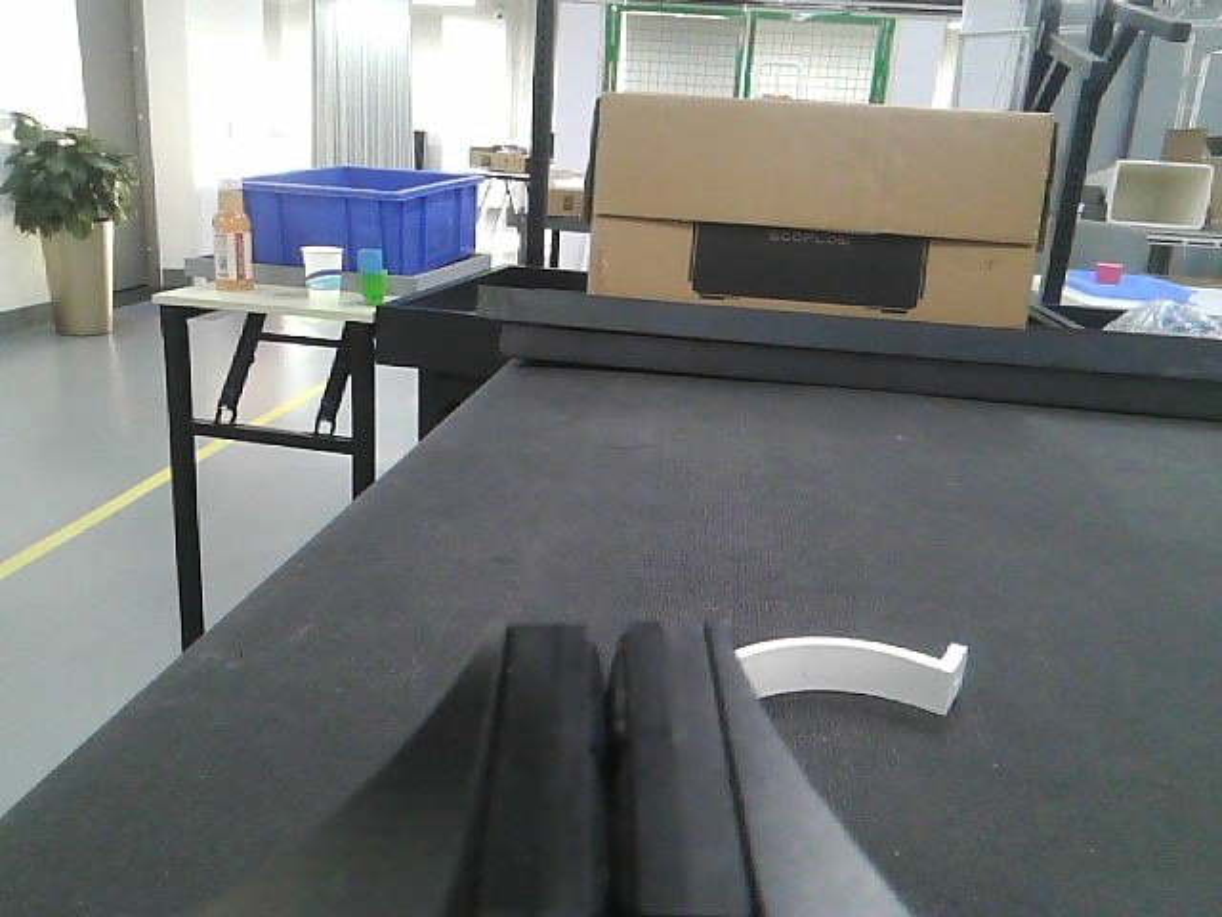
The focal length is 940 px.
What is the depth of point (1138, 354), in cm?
97.7
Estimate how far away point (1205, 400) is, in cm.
97.8
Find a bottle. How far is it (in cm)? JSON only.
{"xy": [231, 224], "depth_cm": 171.0}
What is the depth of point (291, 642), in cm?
47.5
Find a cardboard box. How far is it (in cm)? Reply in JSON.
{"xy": [881, 211], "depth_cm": 101.5}
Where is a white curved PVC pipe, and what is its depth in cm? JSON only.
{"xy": [795, 663], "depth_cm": 42.8}
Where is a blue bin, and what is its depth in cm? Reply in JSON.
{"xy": [409, 214], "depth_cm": 181.3}
